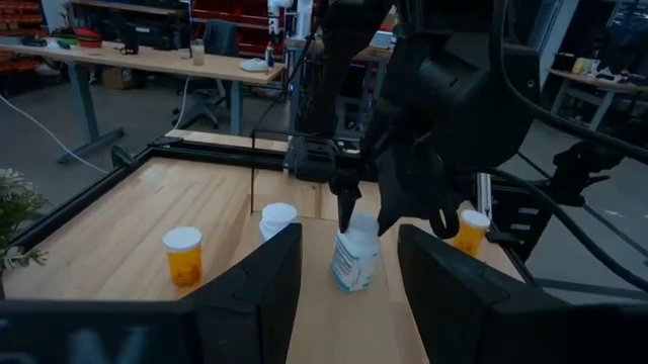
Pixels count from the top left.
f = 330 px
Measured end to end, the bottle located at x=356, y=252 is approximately 9.3 centimeters.
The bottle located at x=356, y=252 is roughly 5.0 centimeters across.
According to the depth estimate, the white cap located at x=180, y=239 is 40.8 centimeters from the camera.
